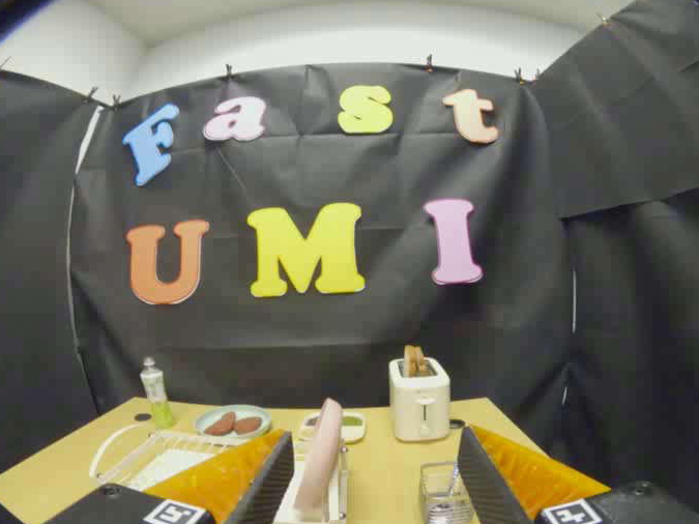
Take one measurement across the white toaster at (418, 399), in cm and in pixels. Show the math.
True span ~ 12.2 cm
Opposite edges: (390, 400), (449, 398)
Span in the image = sqrt((449 - 390)**2 + (400 - 398)**2) = 59 px
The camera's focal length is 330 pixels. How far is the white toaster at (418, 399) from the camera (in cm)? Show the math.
Distance = focal length * true span / span in the image = 330 * 12.2 / 59 = 68.2 cm
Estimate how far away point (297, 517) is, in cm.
38.8
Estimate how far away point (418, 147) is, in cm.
98.3
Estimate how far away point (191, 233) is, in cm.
90.7
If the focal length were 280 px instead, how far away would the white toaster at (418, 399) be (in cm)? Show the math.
Distance = focal length * true span / span in the image = 280 * 12.2 / 59 = 57.9 cm
